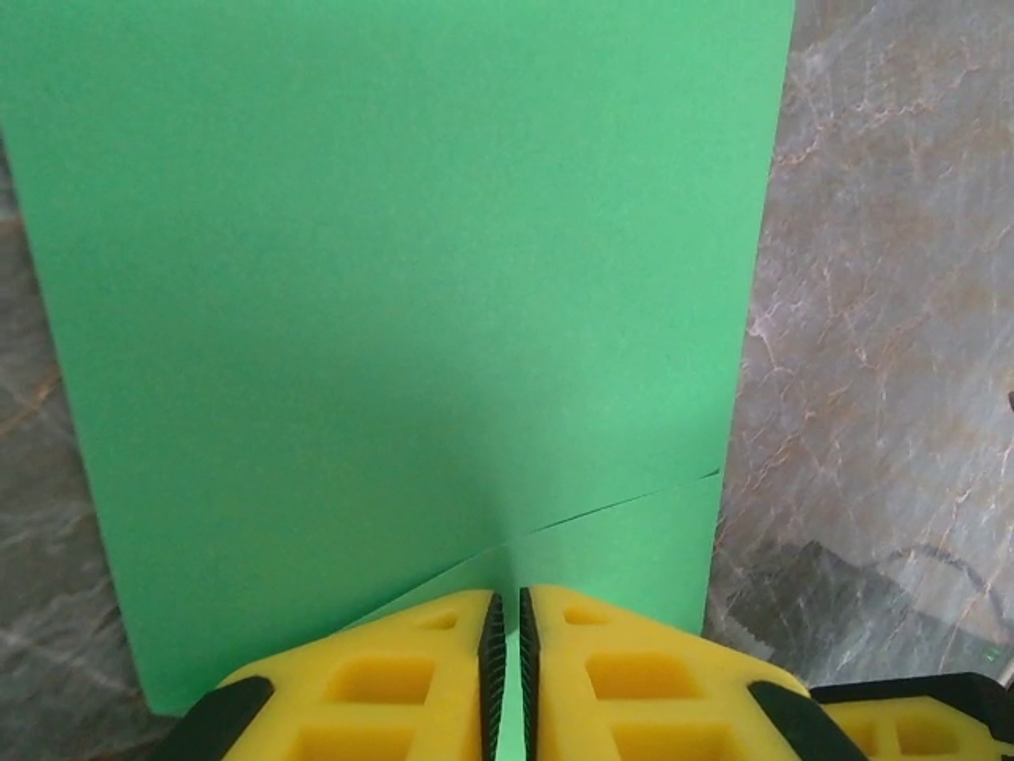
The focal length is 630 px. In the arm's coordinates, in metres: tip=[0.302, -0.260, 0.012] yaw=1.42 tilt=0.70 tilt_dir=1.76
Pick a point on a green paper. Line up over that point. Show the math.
Green paper: at (414, 286)
Where the gripper would land: (506, 612)
Error right in the picture ≈ -0.014 m
Error up in the picture ≈ 0.050 m
Picture right, in the arm's axes = (cos(yaw), sin(yaw)) = (cos(1.42), sin(1.42)) = (0.150, 0.989)
Picture up, in the arm's axes = (-sin(yaw), cos(yaw)) = (-0.989, 0.150)
Move = error right * picture right + error up * picture up = -0.014 * (0.150, 0.989) + 0.050 * (-0.989, 0.150) = (-0.052, -0.006) m
Goal = tip + move = (0.302, -0.260) + (-0.052, -0.006) = (0.250, -0.266) m
Length of the move = sqrt((-0.052)^2 + (-0.006)^2) = 0.052 m
Lined up already (within 0.02 m)? 0.052 >= 0.02, so no
